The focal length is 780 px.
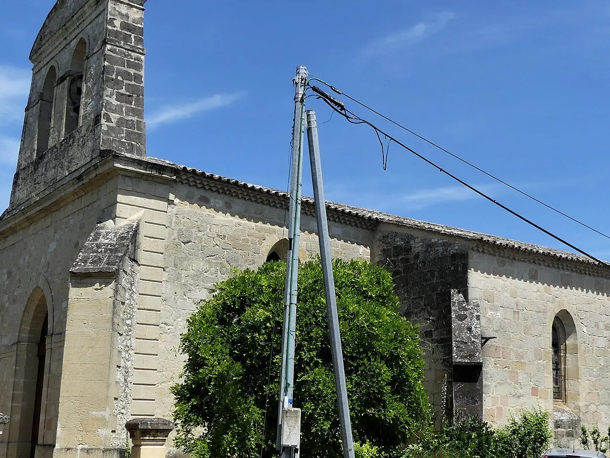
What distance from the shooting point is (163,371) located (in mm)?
15701

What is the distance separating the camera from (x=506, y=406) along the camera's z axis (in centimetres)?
1811

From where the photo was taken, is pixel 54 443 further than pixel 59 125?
No

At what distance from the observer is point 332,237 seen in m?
19.2

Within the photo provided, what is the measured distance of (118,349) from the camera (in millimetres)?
14999

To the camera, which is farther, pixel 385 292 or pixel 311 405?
pixel 385 292

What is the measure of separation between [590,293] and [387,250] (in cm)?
602

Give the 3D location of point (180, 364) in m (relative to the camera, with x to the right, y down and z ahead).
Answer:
(-2.50, 2.74, 15.95)

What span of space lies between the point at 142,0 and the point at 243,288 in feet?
28.3

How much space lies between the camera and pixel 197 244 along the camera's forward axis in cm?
1673

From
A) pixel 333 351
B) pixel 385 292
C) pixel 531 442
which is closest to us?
pixel 333 351

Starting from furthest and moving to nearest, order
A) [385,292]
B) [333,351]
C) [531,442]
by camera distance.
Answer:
[531,442] → [385,292] → [333,351]

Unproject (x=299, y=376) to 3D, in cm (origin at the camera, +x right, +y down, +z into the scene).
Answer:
(-8, 225, 1198)

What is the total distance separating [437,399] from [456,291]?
2.41 m

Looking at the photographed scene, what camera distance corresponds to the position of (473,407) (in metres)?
16.1

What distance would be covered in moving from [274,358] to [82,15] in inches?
438

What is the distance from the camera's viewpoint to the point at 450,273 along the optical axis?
17.6 metres

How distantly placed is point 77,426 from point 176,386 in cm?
297

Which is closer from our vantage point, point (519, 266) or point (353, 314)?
point (353, 314)

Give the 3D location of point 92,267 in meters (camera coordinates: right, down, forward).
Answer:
(-3.98, 0.73, 14.89)

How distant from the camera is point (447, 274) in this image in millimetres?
17657

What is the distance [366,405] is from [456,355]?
14.5 feet

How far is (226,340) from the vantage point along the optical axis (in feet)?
40.2
